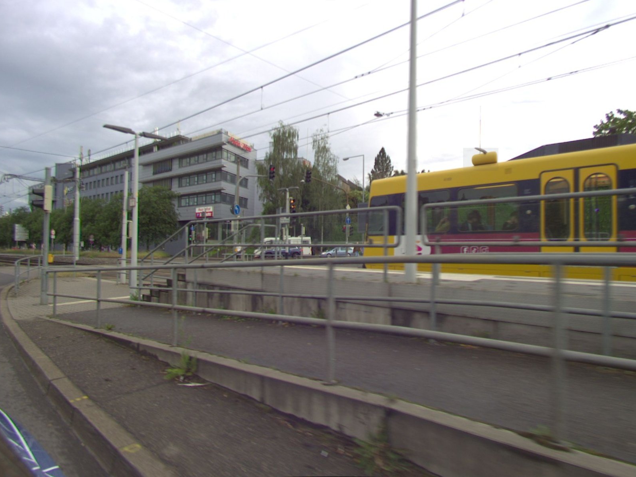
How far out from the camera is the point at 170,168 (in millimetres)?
75568

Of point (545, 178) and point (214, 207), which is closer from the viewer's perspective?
point (545, 178)

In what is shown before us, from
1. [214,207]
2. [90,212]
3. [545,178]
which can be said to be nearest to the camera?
[545,178]

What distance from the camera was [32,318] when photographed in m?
8.01

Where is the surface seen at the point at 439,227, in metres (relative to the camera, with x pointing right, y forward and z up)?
(3.25, 10.48, 0.29)

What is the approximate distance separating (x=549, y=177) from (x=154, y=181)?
258 ft

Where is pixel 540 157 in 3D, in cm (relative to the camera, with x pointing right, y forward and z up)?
(501, 874, 178)

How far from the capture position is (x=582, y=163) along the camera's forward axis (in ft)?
26.7

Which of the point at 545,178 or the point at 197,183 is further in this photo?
the point at 197,183

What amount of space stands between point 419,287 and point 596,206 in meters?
5.96

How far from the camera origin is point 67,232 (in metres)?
74.5

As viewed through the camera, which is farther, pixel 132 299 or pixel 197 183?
pixel 197 183

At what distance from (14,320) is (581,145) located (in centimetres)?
1208

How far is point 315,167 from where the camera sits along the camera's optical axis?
56.7 m

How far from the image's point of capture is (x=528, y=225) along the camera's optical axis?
8835 millimetres

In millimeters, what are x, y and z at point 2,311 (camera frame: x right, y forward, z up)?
(-6830, 8864, -1541)

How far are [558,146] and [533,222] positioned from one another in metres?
1.77

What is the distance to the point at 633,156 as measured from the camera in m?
7.53

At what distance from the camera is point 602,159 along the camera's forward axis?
788 cm

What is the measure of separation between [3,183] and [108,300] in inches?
1360

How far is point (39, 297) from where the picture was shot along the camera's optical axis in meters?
11.2

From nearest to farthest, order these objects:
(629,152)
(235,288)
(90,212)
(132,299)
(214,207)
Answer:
(235,288), (629,152), (132,299), (214,207), (90,212)

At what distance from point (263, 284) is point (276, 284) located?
0.91 ft
